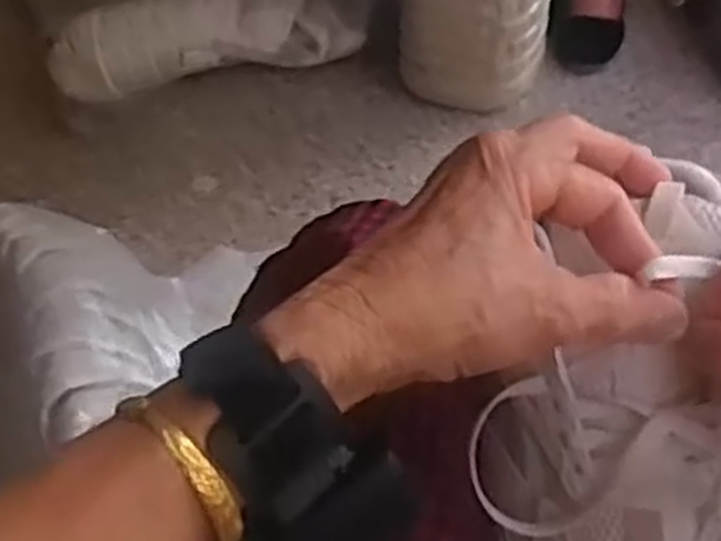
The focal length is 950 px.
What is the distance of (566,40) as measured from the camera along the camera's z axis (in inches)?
49.47

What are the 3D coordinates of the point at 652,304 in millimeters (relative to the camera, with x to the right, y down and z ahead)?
(100, 11, 324)

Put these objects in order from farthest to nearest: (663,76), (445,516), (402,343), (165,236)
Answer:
(663,76), (165,236), (445,516), (402,343)

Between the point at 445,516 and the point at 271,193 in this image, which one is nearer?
the point at 445,516

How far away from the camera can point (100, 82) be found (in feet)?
3.95

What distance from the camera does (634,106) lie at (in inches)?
48.20

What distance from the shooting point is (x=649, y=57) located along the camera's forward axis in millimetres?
1293

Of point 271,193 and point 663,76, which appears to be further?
point 663,76

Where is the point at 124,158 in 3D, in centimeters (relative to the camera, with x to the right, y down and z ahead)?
(-30.2, -14.4, 121.7)

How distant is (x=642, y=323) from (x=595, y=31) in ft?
3.34

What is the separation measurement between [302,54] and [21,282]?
1.797 feet

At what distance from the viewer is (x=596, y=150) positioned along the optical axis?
359 mm

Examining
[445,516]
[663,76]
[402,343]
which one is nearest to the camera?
[402,343]

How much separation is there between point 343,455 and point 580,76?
1047 millimetres

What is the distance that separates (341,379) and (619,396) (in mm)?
127

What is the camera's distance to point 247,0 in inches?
48.54

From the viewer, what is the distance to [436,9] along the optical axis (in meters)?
1.10

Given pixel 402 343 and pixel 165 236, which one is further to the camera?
pixel 165 236

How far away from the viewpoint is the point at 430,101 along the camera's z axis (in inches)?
48.16

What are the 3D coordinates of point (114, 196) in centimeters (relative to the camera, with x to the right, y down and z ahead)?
(-30.1, -9.2, 116.6)

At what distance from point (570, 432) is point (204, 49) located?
990 mm

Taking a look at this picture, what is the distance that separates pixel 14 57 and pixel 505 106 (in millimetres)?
866

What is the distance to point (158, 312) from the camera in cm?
84.7
